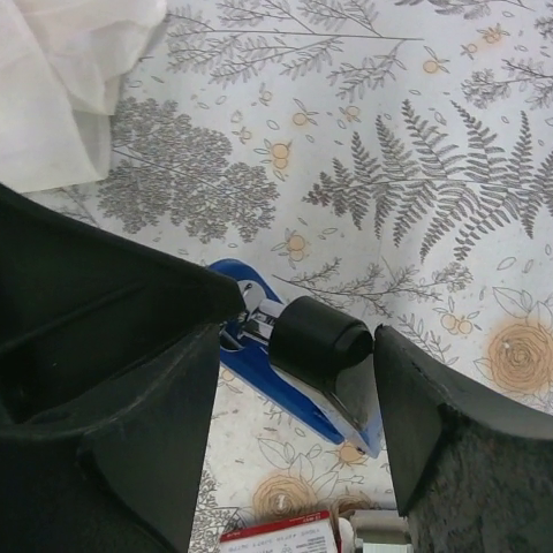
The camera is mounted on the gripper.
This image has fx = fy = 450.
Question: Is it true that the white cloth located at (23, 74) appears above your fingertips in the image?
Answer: yes

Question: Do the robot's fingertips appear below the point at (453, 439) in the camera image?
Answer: no

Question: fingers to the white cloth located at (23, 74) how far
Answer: about 24.9 centimeters

